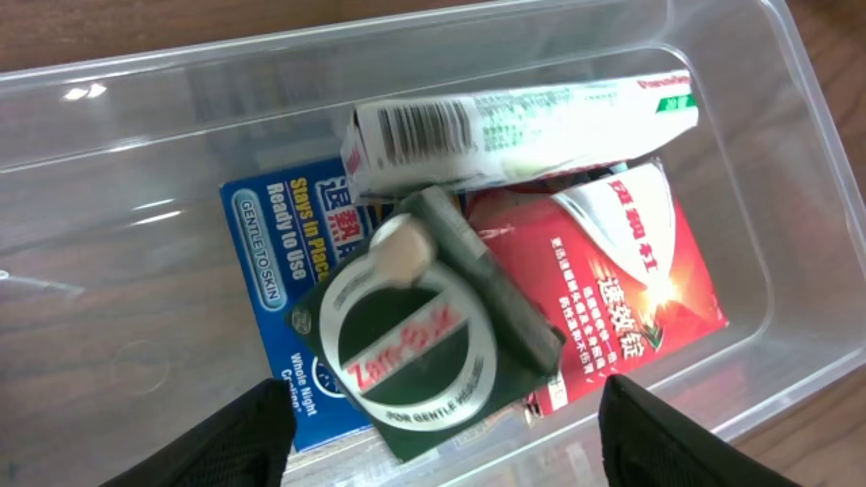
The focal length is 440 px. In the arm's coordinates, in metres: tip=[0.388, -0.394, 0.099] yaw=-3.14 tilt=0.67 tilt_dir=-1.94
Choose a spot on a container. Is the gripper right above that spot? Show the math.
Container: at (164, 376)
Spot straight below the gripper: (400, 378)
Error right in the image ≈ -0.081 m
Error up in the image ≈ -0.008 m
Image right, in the arm's axes = (cos(yaw), sin(yaw)) = (cos(-3.14), sin(-3.14)) = (-1.000, -0.002)
Image up, in the arm's axes = (-sin(yaw), cos(yaw)) = (0.002, -1.000)
Move = error right × image right + error up × image up = -0.081 × (-1.000, -0.002) + (-0.008) × (0.002, -1.000) = (0.081, 0.008) m
New position = tip + move = (0.388, -0.394) + (0.081, 0.008) = (0.469, -0.386) m
Length of the move = √(0.081² + 0.008²) = 0.081 m
Lined up (within 0.02 m)? 0.081 ≥ 0.02, so no
